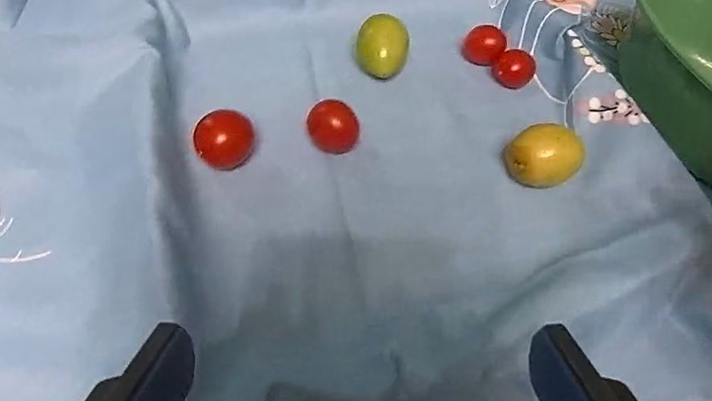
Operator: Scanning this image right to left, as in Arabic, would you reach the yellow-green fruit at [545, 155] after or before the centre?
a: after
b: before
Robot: b
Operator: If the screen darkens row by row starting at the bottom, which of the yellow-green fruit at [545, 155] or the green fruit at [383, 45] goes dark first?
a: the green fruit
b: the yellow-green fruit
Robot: b
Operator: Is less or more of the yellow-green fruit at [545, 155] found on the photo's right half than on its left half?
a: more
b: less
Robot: a
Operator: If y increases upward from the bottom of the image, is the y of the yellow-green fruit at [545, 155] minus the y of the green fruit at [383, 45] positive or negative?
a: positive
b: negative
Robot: b
